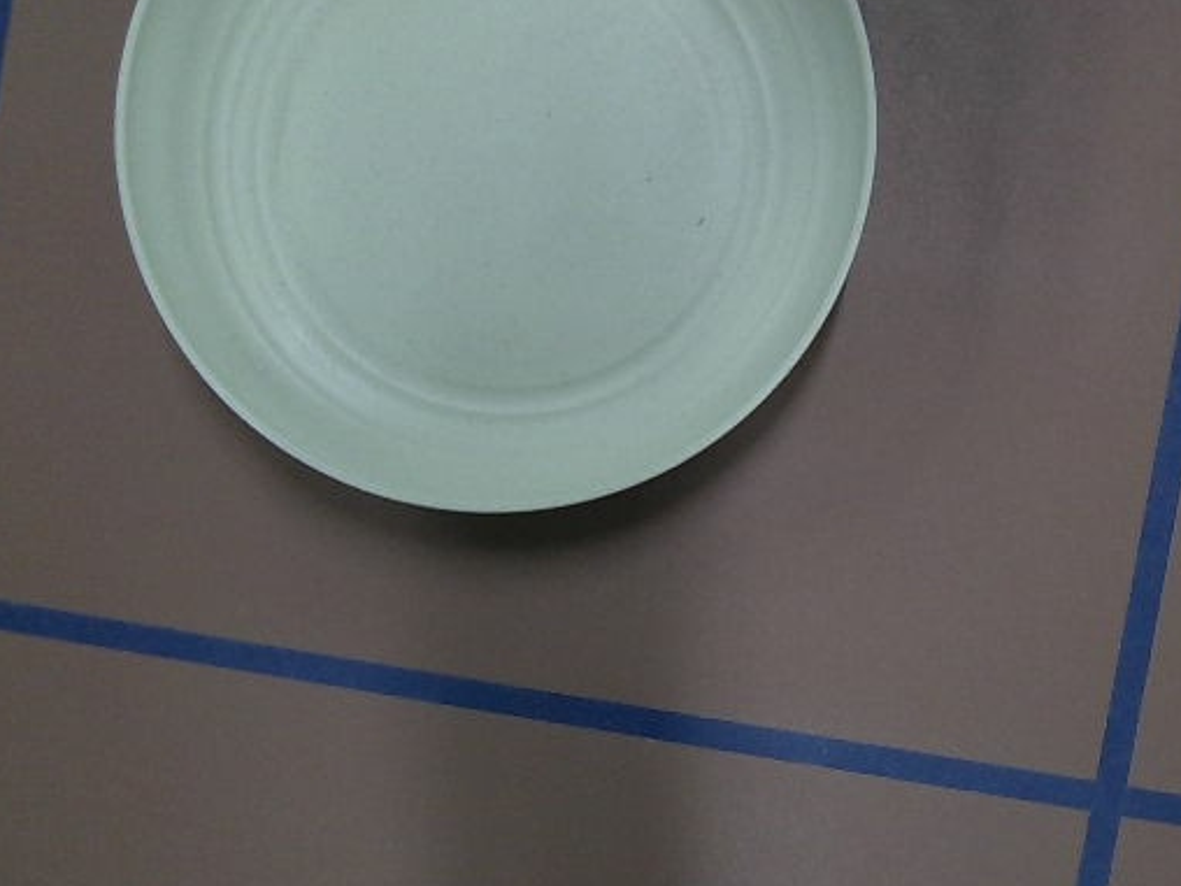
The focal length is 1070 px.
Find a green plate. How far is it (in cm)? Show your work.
Pixel: (494, 219)
Edge pixels: (129, 226), (861, 226)
Apparent span = 861 - 129 = 732 px
Real span ≈ 22.1 cm
Depth = focal length × real span / apparent span = 1070 × 22.1 / 732 = 32.3 cm
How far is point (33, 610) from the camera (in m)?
0.361
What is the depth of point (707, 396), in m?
0.334
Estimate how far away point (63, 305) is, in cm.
35.8
